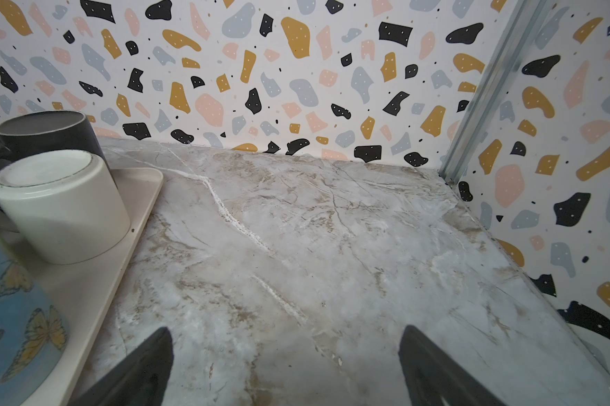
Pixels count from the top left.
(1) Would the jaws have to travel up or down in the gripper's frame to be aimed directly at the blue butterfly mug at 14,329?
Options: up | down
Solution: down
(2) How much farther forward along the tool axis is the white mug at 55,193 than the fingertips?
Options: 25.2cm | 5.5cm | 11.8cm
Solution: 11.8cm
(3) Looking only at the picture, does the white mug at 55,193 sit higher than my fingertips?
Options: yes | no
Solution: yes
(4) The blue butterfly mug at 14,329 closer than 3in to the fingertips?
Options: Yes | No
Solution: No
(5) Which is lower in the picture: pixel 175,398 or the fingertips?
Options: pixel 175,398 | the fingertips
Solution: pixel 175,398
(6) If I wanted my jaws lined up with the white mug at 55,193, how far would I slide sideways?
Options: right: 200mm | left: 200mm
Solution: left: 200mm
